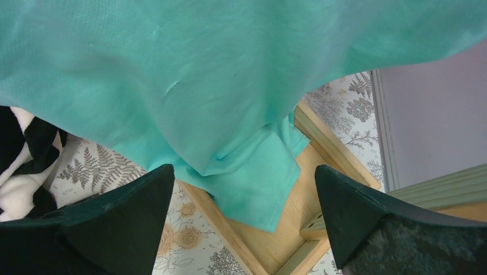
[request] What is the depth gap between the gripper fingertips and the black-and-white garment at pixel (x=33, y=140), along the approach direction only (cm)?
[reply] Approximately 9.9 centimetres
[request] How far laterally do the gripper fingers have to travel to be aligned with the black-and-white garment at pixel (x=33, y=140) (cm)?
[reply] Left by 24.3 centimetres
